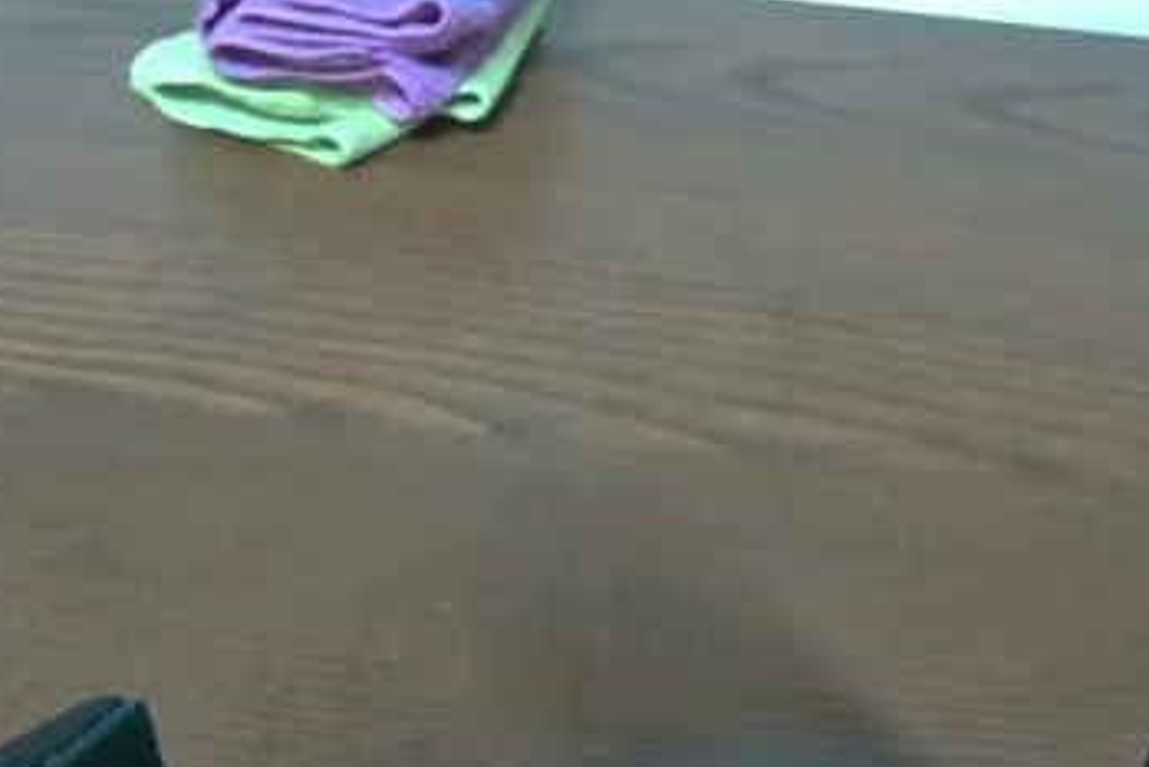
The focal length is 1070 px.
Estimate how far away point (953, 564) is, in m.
0.303
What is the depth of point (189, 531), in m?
0.286
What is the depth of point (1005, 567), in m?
0.304
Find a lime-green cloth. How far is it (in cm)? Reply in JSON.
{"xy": [311, 120], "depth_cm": 42.2}
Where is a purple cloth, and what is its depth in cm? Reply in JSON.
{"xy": [301, 21], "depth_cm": 41.0}
